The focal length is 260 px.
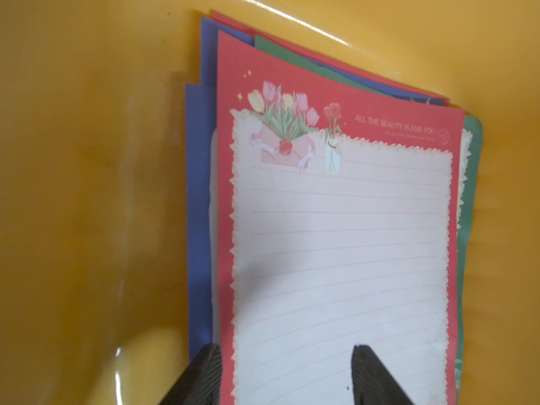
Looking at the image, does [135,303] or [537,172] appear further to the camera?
[537,172]

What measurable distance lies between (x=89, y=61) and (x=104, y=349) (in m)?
0.10

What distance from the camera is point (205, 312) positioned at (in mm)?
111

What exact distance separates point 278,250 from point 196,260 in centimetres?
3.7

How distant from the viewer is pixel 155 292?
0.11 meters

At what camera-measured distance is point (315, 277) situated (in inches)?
5.19

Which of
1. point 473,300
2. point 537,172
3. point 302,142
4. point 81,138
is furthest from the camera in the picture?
point 473,300

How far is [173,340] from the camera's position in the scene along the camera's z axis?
109mm

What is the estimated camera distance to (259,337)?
121 mm

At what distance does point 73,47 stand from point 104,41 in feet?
0.03

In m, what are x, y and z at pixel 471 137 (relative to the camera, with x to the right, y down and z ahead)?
(0.144, -0.043, 0.177)

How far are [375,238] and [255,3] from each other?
128 mm

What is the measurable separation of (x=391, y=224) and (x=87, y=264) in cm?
15.1

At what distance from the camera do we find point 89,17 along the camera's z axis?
3.66 inches

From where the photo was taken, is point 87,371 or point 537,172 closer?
point 87,371

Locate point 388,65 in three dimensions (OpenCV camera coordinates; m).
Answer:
(0.071, -0.076, 0.151)

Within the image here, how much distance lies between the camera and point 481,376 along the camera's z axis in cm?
17.1

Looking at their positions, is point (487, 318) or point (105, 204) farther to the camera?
point (487, 318)

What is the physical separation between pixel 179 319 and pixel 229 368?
0.102ft

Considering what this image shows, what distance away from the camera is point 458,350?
0.595 ft

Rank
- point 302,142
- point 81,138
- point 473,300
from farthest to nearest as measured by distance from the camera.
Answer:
point 473,300 > point 302,142 > point 81,138

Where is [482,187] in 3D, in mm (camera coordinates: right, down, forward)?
(153, -10, 178)

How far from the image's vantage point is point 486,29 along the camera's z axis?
0.424 feet
